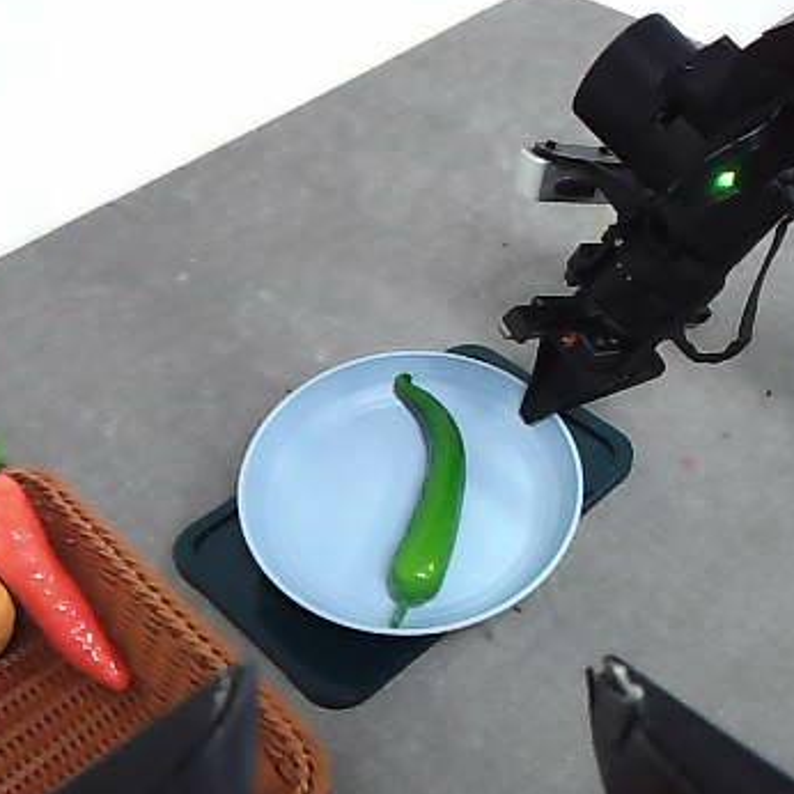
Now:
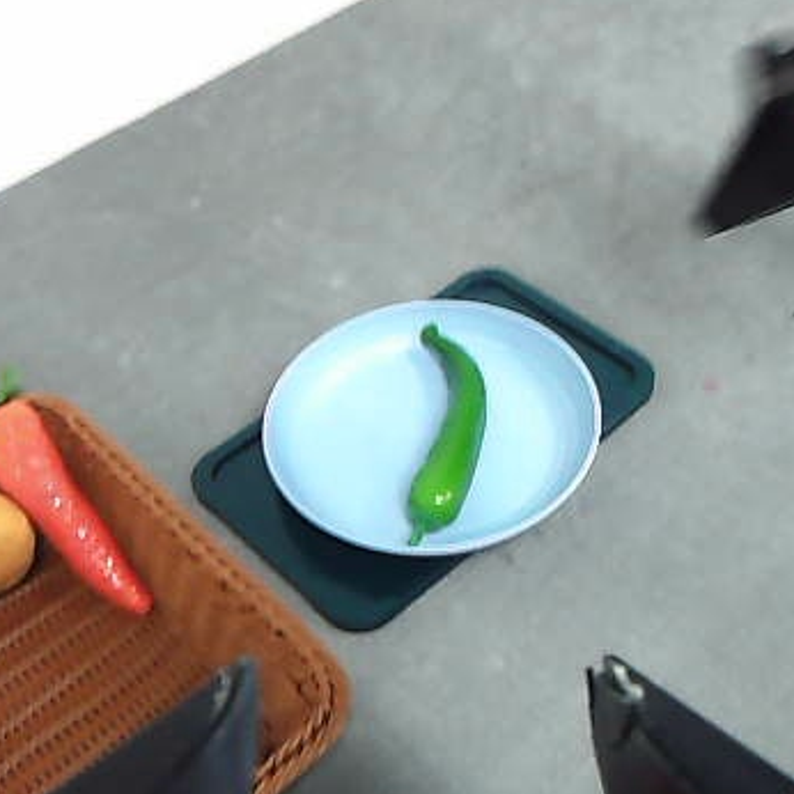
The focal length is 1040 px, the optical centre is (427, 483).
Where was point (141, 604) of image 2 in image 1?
[119, 680]
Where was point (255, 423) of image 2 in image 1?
[235, 492]
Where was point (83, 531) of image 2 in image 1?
[64, 605]
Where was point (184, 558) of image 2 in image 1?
[165, 633]
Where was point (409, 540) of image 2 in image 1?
[391, 617]
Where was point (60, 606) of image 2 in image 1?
[38, 682]
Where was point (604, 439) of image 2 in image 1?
[585, 514]
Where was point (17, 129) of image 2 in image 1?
[8, 204]
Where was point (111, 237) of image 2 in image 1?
[98, 310]
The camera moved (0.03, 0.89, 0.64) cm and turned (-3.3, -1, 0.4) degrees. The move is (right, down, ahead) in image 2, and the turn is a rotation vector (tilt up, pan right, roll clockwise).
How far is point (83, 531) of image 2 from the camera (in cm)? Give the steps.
Match in image 1: (64, 605)
Lens distortion: small
Without the rotation = (64, 605) rotated by (3.3, 1, -0.4) degrees = (87, 547)
Disparity in y = 547 - 531 = 16 px
Pixels from centre = 547 - 483 = 64 px
Depth = (focal length * move down - pixels from centre * move ahead) / disparity = (1040 * 0.89 - 64 * 0.64) / 16 = (925.6 - 40.96) / 16 = 884.64 / 16 = 55.3 cm
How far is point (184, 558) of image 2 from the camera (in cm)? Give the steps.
Match in image 1: (165, 633)
Lens distortion: small
Without the rotation = (165, 633) rotated by (3.3, 1, -0.4) degrees = (187, 574)
Disparity in y = 574 - 558 = 16 px
Pixels from centre = 574 - 483 = 91 px
Depth = (focal length * move down - pixels from centre * move ahead) / disparity = (1040 * 0.89 - 91 * 0.64) / 16 = (925.6 - 58.24) / 16 = 867.36 / 16 = 54.2 cm
